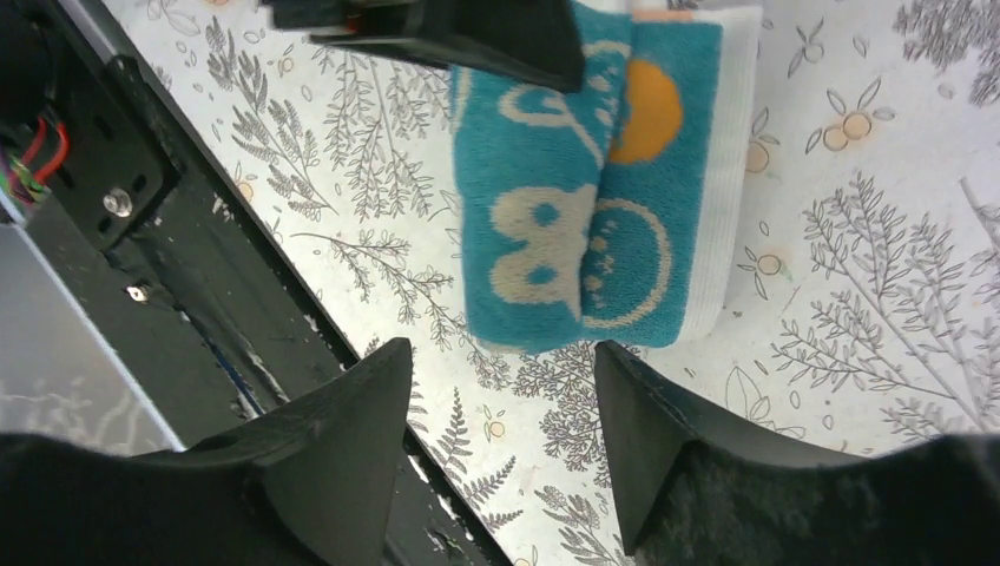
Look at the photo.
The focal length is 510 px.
Are you pointing at the cloth at x=598, y=170 closely enough that the miss is under 2 centimeters? True or false? False.
how much further forward from the jaw tips to the cloth at x=598, y=170 6.4 centimeters.
